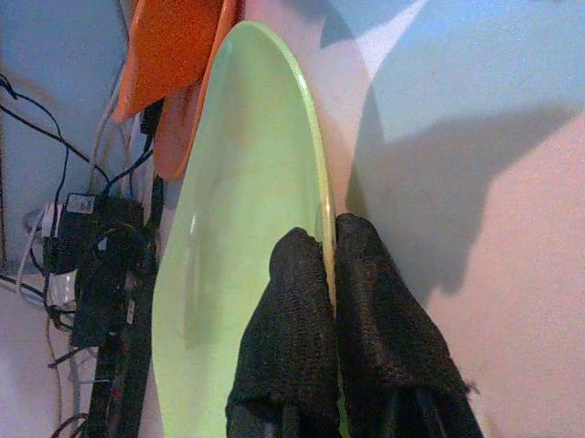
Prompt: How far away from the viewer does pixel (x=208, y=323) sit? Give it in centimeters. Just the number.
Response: 21.2

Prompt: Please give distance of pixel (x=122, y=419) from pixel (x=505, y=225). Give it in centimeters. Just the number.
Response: 44.7

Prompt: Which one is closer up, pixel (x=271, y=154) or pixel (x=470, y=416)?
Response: pixel (x=470, y=416)

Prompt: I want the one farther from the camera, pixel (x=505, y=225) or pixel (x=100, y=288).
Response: pixel (x=100, y=288)

